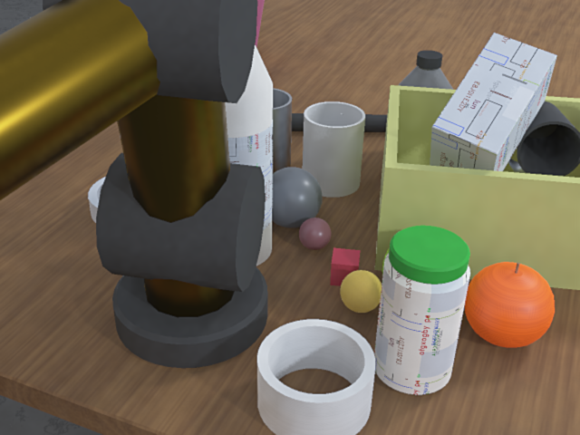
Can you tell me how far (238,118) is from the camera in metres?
0.657

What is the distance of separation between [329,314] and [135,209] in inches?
8.61

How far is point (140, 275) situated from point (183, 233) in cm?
7.3

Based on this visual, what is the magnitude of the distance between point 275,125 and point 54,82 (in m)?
0.459

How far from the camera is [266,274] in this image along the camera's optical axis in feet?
2.440

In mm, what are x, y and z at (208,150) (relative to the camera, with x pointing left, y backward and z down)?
(60, -544, -49)

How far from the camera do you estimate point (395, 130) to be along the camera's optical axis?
29.65 inches

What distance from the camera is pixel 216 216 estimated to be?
57.0cm

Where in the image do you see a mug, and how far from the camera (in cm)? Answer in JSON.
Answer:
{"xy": [333, 146], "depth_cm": 83.5}

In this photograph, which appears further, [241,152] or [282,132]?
[282,132]

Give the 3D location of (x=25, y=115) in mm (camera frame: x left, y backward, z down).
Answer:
(150, -416, -58)

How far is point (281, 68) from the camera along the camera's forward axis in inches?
47.82

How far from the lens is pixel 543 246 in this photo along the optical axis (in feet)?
2.330

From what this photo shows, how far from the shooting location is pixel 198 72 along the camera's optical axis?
0.467m

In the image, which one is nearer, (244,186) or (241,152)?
(244,186)

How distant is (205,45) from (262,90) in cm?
20.8

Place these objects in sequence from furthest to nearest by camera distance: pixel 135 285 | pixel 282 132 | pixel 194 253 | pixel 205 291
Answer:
pixel 282 132, pixel 135 285, pixel 205 291, pixel 194 253

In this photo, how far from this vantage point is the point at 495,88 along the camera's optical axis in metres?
0.698
